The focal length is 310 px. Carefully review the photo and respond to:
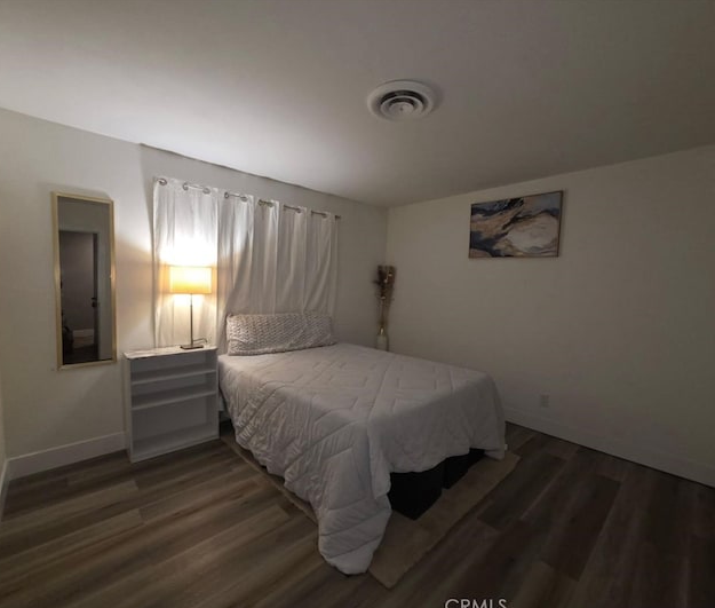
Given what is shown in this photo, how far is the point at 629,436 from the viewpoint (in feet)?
8.46

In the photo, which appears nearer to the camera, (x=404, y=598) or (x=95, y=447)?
(x=404, y=598)

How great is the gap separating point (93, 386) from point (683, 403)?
4.48m

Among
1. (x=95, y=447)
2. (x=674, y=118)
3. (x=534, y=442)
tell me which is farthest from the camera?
(x=534, y=442)

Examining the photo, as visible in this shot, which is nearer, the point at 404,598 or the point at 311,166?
the point at 404,598

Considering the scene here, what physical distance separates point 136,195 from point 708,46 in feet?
11.3

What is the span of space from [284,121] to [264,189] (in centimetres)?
122

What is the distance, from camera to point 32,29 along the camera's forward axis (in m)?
1.39

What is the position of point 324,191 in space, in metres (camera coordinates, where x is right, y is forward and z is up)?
(-0.38, 3.63, 1.29)

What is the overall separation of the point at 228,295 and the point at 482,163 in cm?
260

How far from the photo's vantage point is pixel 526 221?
10.2 feet

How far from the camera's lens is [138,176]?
2.51 metres

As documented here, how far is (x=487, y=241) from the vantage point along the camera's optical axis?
3390mm

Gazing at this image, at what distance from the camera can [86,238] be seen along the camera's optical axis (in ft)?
7.58

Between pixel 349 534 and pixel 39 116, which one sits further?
pixel 39 116

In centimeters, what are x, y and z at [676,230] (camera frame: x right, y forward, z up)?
(242, 238, 55)

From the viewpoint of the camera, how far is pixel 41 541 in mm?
1624

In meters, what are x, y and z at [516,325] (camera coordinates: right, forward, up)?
(1.64, 3.23, -0.22)

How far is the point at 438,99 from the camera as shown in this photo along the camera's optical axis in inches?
70.7

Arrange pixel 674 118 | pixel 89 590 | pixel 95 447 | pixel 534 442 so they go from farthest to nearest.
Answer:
pixel 534 442 → pixel 95 447 → pixel 674 118 → pixel 89 590

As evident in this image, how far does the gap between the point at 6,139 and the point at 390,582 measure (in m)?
3.39

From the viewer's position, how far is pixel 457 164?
2.75 meters

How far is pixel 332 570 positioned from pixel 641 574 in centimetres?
152
